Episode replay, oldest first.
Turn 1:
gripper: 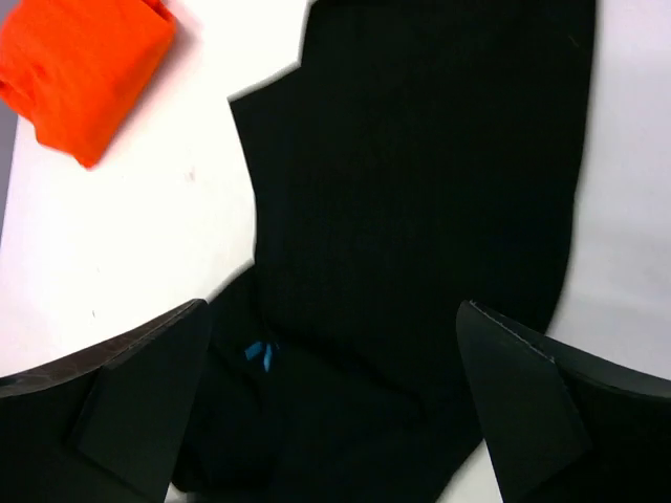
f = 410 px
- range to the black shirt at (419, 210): 12.9 inches
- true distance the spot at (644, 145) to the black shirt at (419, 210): 6.1 inches
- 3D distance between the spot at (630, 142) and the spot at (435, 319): 7.2 inches
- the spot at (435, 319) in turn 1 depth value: 12.7 inches
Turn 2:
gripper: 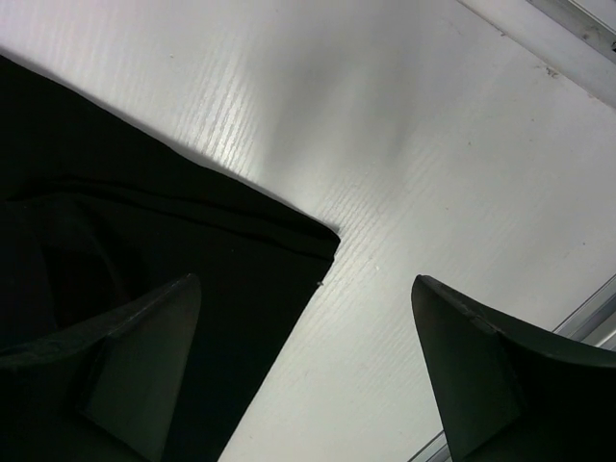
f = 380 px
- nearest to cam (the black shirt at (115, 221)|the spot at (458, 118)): The spot at (458, 118)
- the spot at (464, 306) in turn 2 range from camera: 4.1 inches
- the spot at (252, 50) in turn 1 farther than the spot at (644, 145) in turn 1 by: 4.4 inches
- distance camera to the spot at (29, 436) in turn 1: 2.5 inches
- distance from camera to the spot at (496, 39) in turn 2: 6.6 inches
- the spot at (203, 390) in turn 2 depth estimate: 10.7 inches
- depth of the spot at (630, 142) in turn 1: 10.9 inches
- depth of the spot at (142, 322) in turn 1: 17.7 inches
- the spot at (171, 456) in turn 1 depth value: 4.5 inches
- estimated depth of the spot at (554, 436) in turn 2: 2.5 inches
